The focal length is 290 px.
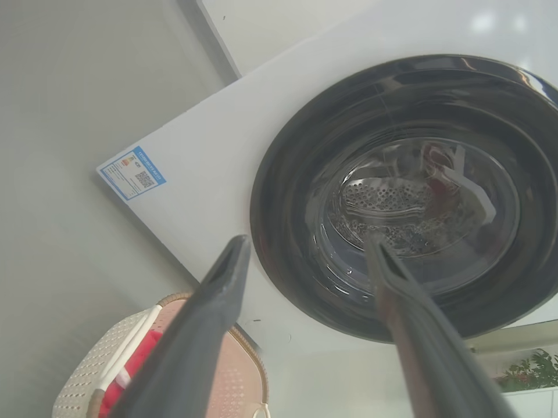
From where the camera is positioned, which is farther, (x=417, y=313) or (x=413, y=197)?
(x=413, y=197)

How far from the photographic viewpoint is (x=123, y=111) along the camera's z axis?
66.8cm

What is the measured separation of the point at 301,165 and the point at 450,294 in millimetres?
324

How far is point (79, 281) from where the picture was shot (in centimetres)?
47.5

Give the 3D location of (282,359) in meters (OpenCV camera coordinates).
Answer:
(0.010, 0.385, 0.710)

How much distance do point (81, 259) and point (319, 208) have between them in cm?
39.6

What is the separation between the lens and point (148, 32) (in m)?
0.827

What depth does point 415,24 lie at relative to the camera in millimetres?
299

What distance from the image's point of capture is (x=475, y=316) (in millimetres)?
414

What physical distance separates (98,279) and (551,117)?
2.229ft

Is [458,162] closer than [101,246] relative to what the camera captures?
Yes

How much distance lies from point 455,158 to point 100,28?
2.621ft

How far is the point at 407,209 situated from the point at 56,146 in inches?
23.57

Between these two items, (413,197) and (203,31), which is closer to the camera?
(413,197)

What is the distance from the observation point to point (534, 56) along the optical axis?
0.279 metres

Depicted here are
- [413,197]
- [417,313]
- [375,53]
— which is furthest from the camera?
[413,197]

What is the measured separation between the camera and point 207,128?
1.408 ft

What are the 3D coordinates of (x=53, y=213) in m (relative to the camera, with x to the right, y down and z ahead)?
(-0.354, 0.007, 0.480)

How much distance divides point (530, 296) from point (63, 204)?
29.36 inches

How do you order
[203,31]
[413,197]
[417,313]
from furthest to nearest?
[203,31] → [413,197] → [417,313]

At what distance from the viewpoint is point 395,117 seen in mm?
343

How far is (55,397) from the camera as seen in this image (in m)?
0.394

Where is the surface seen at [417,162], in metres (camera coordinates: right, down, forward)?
(0.197, -0.066, 0.390)
